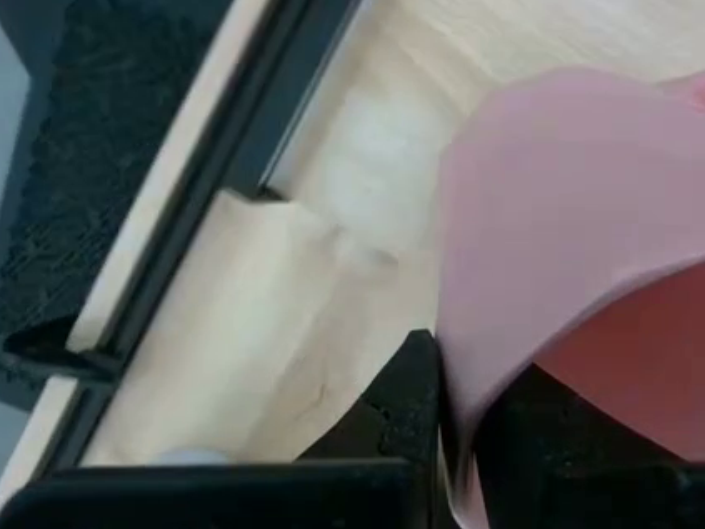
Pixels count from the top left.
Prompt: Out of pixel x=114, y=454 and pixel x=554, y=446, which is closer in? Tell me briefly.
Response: Pixel x=554, y=446, by the look of it.

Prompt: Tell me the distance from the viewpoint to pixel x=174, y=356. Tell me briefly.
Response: The camera is 37.4 cm from pixel x=174, y=356.

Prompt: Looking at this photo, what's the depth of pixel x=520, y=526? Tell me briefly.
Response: It's 6.6 cm away.

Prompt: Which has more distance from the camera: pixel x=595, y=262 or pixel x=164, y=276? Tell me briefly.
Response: Pixel x=164, y=276 is further.

